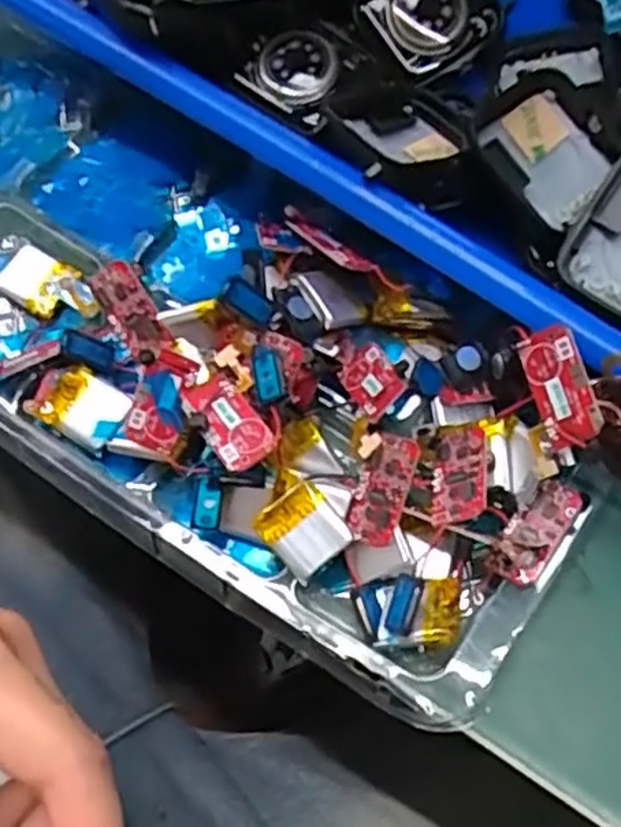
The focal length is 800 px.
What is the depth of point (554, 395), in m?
0.191
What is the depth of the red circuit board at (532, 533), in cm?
20.7
